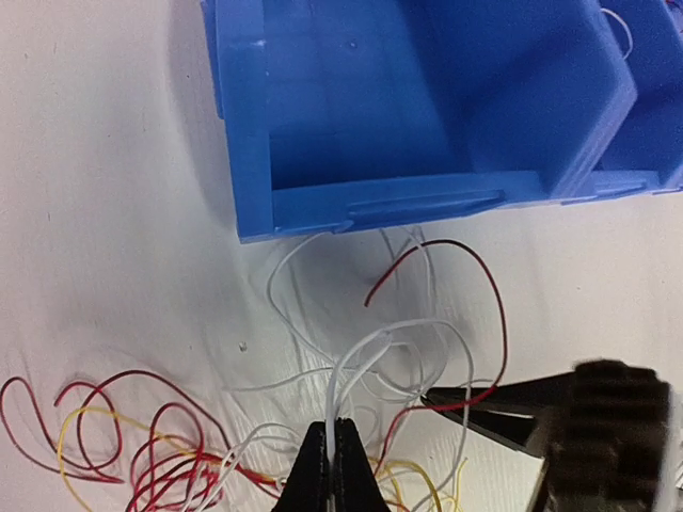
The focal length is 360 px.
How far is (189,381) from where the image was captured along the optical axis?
161 millimetres

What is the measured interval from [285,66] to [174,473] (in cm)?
22.7

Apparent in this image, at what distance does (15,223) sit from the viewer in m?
0.143

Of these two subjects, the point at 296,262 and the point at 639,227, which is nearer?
the point at 296,262

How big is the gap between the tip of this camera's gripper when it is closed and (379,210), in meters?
0.081

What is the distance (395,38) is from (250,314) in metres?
0.185

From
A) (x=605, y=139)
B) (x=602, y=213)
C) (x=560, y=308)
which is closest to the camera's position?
(x=605, y=139)

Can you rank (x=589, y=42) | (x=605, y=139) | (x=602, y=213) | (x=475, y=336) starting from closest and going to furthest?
(x=589, y=42)
(x=605, y=139)
(x=475, y=336)
(x=602, y=213)

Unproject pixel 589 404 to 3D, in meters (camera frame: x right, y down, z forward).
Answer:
(0.055, 0.033, 0.060)

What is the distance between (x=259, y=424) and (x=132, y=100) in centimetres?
18.2

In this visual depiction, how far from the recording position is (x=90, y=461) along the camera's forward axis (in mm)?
142

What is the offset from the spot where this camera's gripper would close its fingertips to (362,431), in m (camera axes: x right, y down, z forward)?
(0.017, 0.045, 0.087)

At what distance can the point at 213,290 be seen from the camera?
0.168m

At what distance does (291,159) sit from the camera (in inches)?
7.07

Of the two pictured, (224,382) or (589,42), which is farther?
(224,382)

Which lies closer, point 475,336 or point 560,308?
point 475,336

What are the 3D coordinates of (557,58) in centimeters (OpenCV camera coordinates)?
(10.1, -8.6, 12.5)

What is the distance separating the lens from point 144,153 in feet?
0.540

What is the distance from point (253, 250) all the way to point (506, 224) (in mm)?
156

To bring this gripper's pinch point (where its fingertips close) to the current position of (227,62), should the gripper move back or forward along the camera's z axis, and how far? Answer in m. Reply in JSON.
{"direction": "back", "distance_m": 0.022}

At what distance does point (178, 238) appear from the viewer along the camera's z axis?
166mm

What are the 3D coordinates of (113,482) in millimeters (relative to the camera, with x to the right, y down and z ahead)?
(-117, 125, 143)

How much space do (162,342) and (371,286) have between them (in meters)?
0.110

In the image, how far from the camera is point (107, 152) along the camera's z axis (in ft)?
0.523

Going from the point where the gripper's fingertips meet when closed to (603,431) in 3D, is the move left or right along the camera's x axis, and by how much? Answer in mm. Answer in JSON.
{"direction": "right", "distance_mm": 55}

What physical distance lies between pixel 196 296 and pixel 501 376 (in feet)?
0.611

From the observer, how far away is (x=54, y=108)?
0.499 ft
